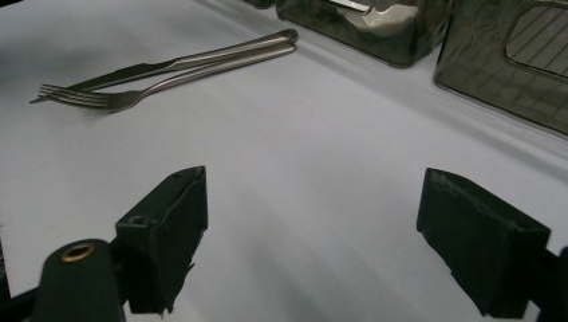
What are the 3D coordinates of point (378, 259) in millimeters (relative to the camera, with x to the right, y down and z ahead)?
(42, 43, 127)

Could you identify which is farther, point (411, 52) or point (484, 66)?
point (411, 52)

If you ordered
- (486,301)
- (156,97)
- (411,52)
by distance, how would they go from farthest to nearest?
1. (156,97)
2. (411,52)
3. (486,301)

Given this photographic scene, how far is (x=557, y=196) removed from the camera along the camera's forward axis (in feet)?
0.447

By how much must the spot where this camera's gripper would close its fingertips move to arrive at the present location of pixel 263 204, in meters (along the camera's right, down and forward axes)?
(-0.020, 0.016, 0.041)

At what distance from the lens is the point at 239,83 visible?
0.225m

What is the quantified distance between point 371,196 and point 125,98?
19.8cm

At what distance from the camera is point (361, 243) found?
5.24 inches

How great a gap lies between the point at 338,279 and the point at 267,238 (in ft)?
0.124

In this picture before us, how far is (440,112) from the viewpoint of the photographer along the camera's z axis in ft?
0.592

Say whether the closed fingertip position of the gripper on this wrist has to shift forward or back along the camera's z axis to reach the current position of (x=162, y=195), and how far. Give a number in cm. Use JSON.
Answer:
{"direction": "back", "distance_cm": 3.6}

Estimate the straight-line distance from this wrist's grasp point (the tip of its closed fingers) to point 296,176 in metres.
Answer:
0.050

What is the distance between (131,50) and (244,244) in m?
0.246

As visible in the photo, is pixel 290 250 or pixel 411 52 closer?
pixel 290 250

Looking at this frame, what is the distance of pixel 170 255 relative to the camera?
7.1 centimetres

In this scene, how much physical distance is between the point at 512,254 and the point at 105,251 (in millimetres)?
88

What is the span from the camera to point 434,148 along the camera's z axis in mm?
163

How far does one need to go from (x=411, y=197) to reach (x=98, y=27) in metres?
0.375

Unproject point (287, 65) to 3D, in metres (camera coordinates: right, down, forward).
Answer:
(0.003, -0.077, 0.234)

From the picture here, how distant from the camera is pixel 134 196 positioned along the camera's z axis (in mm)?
167

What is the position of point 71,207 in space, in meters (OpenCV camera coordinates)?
(-0.123, 0.027, 0.168)

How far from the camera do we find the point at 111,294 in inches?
1.99

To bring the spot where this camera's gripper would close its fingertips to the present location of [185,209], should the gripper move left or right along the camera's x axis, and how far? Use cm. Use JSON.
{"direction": "left", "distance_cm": 3.5}

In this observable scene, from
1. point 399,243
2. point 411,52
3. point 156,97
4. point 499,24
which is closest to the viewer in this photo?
point 399,243

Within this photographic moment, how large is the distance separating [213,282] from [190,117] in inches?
4.71

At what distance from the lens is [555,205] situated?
134 mm

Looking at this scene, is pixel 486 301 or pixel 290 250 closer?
pixel 486 301
